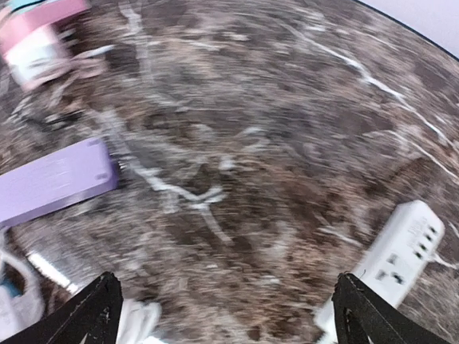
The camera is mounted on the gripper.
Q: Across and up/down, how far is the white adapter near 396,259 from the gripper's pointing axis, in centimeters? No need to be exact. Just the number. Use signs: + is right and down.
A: 16, 9
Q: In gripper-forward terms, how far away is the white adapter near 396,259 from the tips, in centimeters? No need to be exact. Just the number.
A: 8
